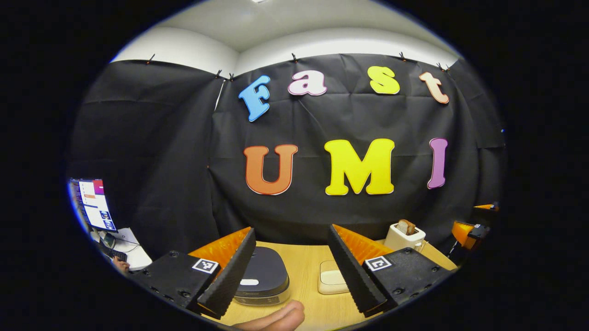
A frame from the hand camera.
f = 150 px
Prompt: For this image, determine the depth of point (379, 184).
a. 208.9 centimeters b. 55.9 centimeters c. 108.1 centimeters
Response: b

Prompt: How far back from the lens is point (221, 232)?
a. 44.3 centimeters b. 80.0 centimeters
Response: b

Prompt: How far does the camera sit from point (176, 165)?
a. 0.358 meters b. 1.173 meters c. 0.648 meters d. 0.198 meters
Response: c

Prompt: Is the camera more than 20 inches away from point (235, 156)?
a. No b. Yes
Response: b

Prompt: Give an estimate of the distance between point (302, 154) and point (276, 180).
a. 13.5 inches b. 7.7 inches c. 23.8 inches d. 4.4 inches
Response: b

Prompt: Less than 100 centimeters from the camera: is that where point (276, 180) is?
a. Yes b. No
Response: a

